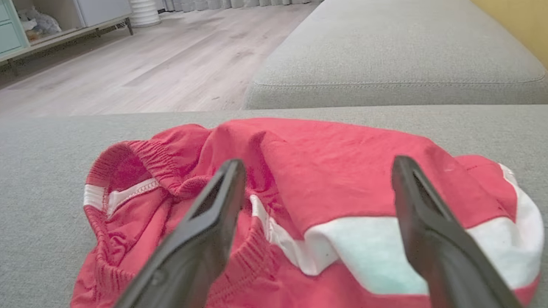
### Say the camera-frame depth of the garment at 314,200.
0.182 m

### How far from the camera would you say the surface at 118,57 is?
2.402 m

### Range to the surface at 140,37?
2.893 m

